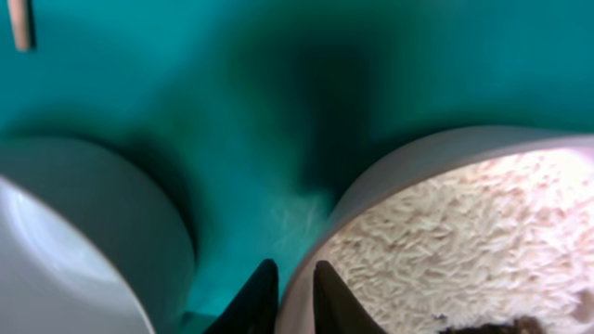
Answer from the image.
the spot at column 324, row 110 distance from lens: 0.10 meters
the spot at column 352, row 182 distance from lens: 0.11 meters
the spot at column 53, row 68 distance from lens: 0.11 meters
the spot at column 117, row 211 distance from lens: 0.09 meters
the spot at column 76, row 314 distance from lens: 0.15 meters
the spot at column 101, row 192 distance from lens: 0.09 meters
